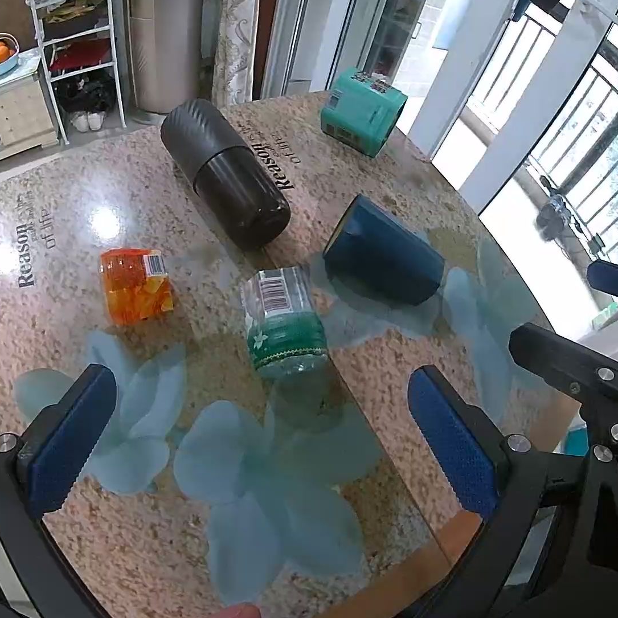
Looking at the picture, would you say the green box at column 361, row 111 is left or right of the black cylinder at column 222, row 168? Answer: right
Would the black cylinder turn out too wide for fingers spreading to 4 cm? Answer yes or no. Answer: yes
